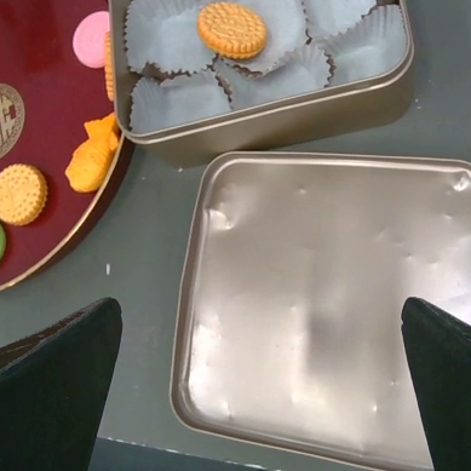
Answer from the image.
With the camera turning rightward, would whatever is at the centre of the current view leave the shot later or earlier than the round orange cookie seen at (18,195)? later
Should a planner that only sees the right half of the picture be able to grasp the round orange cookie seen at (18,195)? no
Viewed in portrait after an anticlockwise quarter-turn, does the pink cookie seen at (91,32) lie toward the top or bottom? bottom
